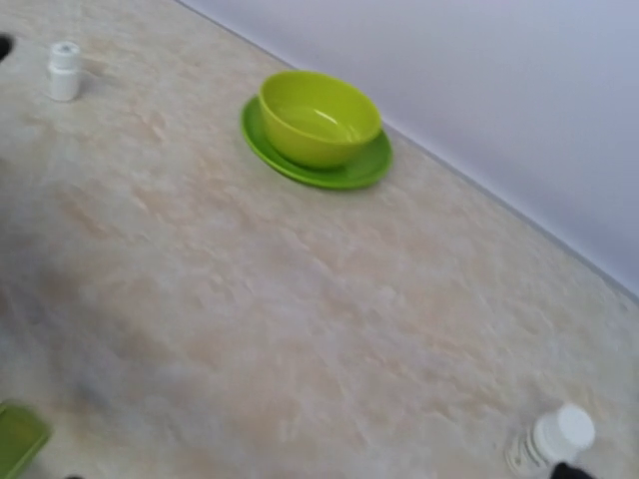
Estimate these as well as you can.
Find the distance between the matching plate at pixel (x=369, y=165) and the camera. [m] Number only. 0.478
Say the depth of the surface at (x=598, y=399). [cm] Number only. 37.6
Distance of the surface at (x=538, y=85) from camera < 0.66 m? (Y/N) Y
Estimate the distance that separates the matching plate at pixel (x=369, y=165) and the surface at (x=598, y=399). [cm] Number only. 29.0
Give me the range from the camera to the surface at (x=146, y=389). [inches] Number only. 11.3
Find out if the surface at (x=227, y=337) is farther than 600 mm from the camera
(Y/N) N
